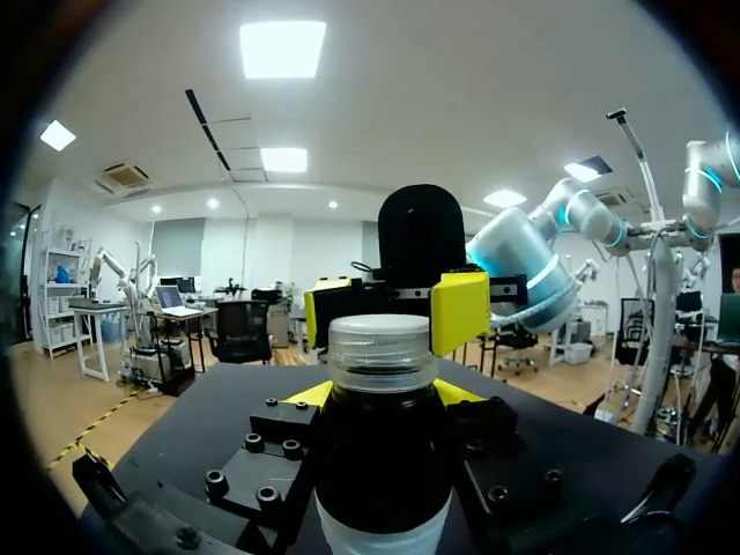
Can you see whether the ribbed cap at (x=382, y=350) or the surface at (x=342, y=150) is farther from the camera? the surface at (x=342, y=150)
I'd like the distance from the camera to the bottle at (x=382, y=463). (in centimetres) That's 7.4 cm.
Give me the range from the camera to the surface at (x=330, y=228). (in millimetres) Estimated at 3617 mm.
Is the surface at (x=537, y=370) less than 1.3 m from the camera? no
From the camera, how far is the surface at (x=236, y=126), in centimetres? It's about 146.8 cm away.
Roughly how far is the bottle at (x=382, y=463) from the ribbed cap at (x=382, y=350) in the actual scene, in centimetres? Best guess: 4.5 cm.
